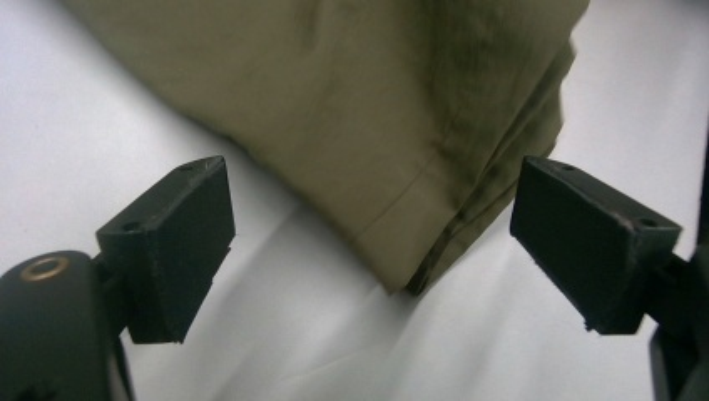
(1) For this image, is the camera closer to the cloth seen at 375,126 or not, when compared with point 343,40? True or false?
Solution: true
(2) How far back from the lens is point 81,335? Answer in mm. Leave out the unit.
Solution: 46
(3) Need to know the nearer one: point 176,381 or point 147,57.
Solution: point 176,381
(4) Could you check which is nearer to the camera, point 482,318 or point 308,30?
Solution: point 482,318
